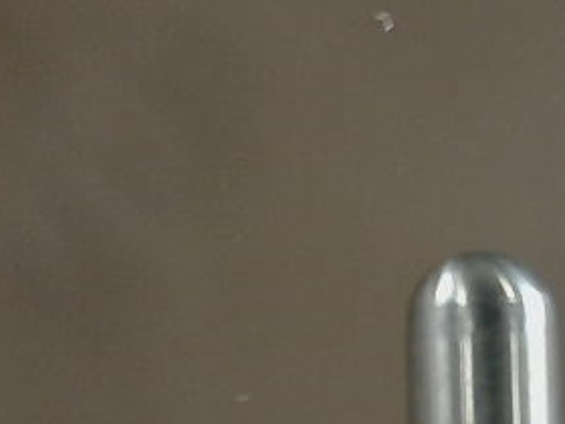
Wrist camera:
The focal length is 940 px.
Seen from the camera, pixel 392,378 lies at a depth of 265 millimeters.
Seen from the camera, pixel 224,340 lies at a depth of 271 millimeters.
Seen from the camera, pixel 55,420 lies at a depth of 264 millimeters.
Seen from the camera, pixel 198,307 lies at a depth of 275 millimeters.
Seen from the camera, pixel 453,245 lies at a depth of 280 millimeters.
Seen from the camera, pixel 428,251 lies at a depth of 279 millimeters.
